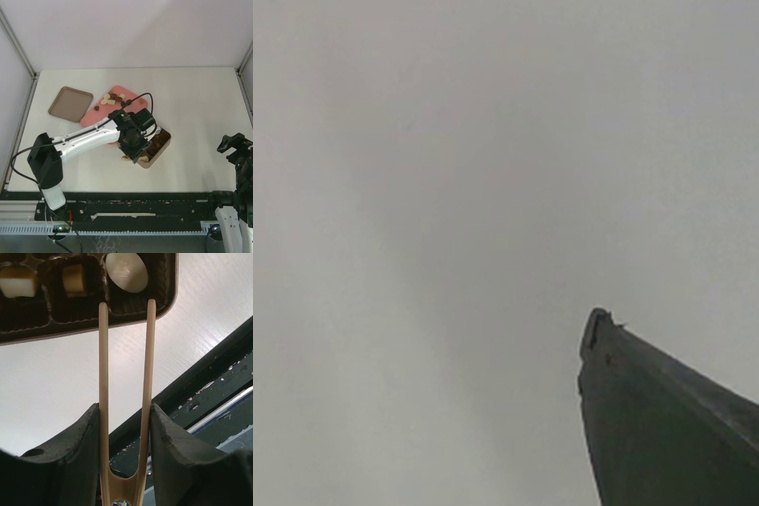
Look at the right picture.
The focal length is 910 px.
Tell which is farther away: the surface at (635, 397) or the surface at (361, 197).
the surface at (361, 197)
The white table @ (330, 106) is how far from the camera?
about 18.1 inches
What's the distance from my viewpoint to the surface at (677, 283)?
about 15.4 inches
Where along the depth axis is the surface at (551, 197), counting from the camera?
about 16.4 inches
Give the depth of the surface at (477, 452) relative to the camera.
about 14.8 inches
